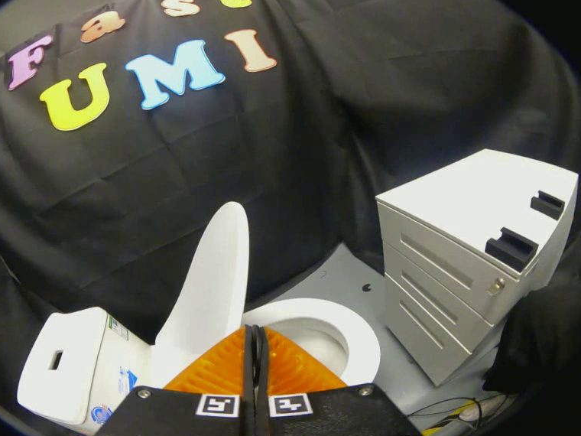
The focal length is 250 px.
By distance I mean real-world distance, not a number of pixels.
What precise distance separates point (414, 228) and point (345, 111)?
2.911 ft

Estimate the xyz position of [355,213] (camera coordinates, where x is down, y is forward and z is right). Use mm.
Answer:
(-32, 1346, 360)

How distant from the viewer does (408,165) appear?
40.17 inches

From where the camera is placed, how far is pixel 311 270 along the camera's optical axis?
1.275 meters

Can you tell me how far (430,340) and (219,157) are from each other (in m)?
1.030

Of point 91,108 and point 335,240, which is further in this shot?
point 335,240

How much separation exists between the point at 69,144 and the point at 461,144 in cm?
153.8

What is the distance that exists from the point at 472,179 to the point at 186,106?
40.45 inches

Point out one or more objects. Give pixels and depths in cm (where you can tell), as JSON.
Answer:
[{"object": "toilet bowl", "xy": [322, 340], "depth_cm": 48.1}, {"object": "toilet lid", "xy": [210, 290]}, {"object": "tank", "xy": [69, 366]}, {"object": "pale grey floor", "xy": [344, 274], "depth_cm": 117.4}, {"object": "white drawer cabinet", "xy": [459, 259], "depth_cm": 35.3}, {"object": "seat ring", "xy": [352, 336]}]

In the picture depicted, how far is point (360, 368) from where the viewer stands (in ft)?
1.121

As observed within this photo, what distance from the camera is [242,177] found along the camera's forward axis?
3.391ft

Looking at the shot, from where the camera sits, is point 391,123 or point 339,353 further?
point 391,123

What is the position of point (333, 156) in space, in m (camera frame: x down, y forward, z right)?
(-0.361, 1.243, 0.227)

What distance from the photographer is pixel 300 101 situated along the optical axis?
111.4 centimetres

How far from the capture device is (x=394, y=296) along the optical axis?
2.248 feet

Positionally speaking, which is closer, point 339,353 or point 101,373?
point 101,373

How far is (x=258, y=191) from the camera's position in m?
1.082

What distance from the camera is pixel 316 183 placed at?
1245 millimetres
